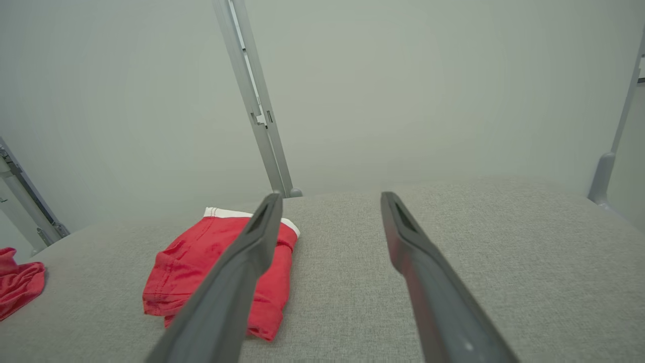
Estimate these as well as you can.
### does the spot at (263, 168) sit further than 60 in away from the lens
no

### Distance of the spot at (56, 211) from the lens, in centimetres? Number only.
100.7

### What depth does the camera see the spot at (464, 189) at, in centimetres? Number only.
41.7

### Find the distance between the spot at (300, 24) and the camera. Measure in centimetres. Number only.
63.0

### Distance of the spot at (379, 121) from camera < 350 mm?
no

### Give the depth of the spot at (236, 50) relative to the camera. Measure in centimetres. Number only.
67.4

